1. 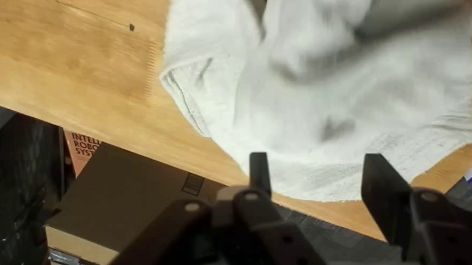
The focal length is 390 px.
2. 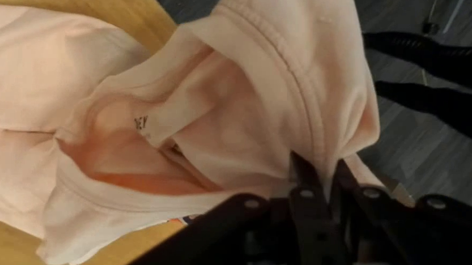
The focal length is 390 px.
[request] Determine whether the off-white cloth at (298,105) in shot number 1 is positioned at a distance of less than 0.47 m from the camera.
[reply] Yes.
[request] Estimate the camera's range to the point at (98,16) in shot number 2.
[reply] About 0.345 m.
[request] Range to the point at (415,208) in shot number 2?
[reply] About 0.124 m.
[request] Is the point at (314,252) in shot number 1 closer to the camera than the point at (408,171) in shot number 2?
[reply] Yes.
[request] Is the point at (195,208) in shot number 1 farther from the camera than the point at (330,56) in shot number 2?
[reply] No.
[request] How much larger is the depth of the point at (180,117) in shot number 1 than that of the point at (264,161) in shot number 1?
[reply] About 0.204 m.
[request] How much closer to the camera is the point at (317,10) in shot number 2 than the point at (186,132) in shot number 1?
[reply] 0.212 m.
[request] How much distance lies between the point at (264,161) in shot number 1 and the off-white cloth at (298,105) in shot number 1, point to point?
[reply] About 0.109 m.
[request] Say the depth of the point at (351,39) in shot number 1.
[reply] About 0.232 m.
